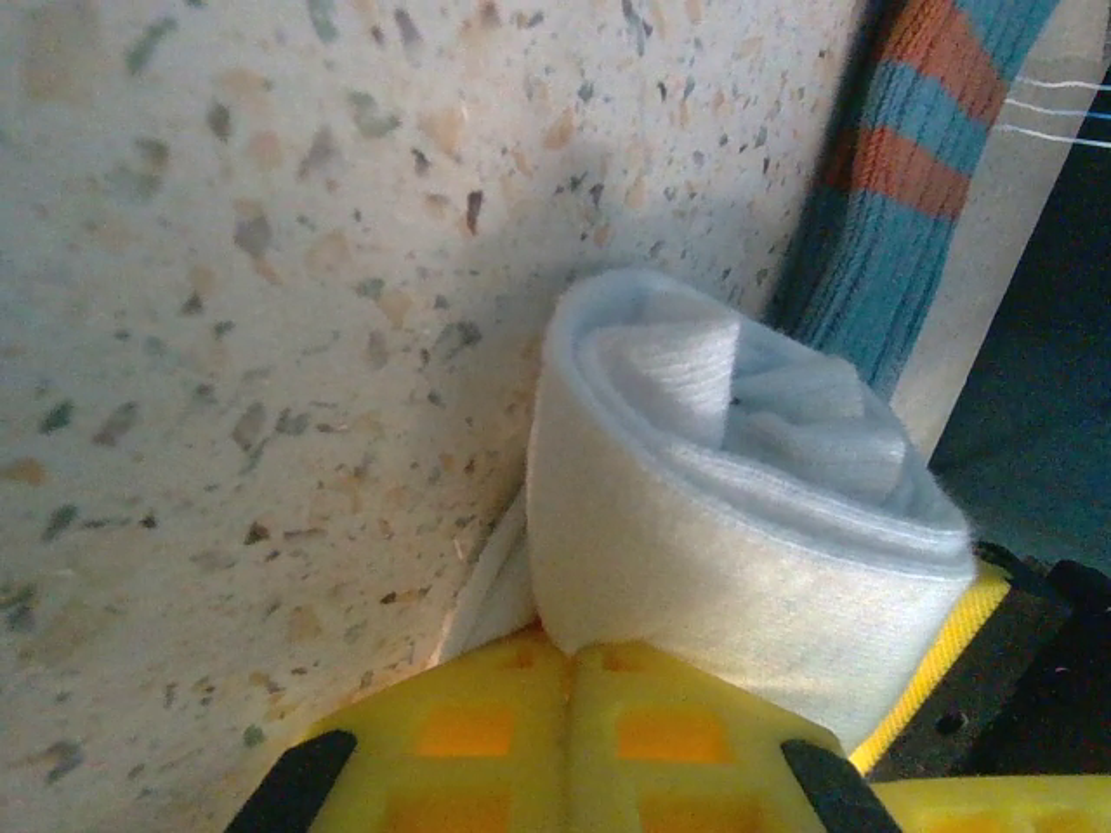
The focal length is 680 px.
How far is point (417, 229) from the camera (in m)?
0.06
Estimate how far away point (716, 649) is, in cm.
7.6
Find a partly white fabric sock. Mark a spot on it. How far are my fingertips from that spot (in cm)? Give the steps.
Where the fingertips would meet: pixel (564, 663), depth ~ 9.3 cm
Partly white fabric sock: pixel (769, 537), depth ~ 7.0 cm
Ahead = object depth - fingertip depth = 7.0 - 9.3 = -2.3 cm
Right of the fingertips ~ 2.1 cm
Down from the fingertips ~ -2.2 cm
Straight-line distance = sqrt(ahead**2 + right**2 + down**2) = sqrt((-2.3)**2 + 2.1**2 + (-2.2)**2) = 3.8 cm
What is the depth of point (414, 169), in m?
0.05
